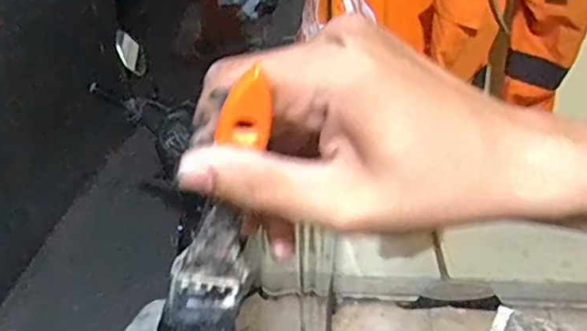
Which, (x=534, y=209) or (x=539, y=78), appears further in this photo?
(x=539, y=78)

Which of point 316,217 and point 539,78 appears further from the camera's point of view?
point 539,78

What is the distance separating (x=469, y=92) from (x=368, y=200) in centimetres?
6.1

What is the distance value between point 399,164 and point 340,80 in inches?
1.46

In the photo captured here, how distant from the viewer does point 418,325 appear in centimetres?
213.0

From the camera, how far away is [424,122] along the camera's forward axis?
227 millimetres

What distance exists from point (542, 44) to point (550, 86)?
0.393 feet

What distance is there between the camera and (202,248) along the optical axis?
26.9 centimetres

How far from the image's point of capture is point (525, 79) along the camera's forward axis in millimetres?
1489

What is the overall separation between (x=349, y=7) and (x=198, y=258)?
1.123 m

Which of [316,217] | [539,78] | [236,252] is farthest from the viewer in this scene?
[539,78]

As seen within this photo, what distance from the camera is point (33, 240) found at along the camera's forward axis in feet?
7.677

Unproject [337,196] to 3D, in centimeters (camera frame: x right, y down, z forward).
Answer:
(1.6, 1.2, 23.2)

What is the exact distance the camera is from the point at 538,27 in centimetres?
140.2

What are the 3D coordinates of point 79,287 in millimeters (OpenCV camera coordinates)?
(-842, 480, 2293)

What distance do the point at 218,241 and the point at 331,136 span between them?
7.4 centimetres

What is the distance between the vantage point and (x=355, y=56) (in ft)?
0.720

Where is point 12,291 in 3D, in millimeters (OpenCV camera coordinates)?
(-1093, 488, 2235)

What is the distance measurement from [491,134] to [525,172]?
1.9 cm

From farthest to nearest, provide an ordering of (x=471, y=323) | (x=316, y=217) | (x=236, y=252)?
(x=471, y=323) > (x=236, y=252) > (x=316, y=217)

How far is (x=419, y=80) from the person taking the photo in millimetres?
234

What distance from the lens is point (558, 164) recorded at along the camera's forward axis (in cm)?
24.4

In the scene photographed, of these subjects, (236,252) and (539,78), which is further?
(539,78)
